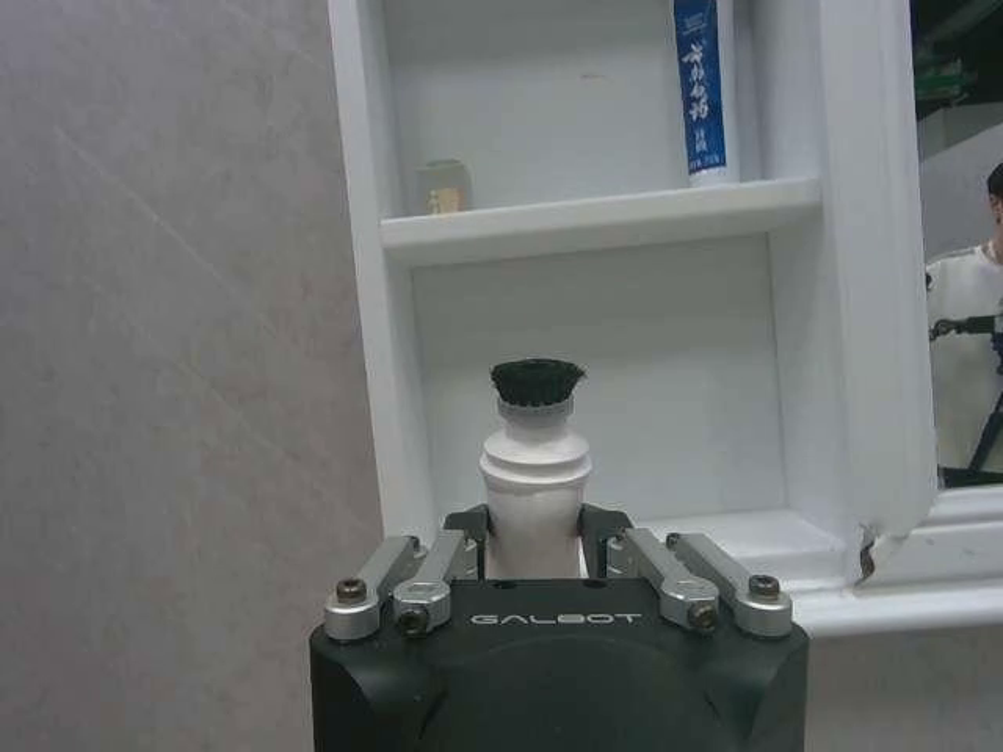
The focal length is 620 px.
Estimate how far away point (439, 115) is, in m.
0.45
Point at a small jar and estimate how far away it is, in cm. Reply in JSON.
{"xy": [444, 187], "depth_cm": 39.6}
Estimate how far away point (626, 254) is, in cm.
45.2
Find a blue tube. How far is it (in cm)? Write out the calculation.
Position in the image: (702, 86)
Endpoints: (683, 92), (722, 90)
Size in the image = √((722 − 683)² + (92 − 90)²) = 39 px
Physical size ≈ 2.6 cm
Distance from the camera = focal length × physical size / size in the image = 620 × 2.6 / 39 = 41.3 cm
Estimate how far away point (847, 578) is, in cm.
35.6
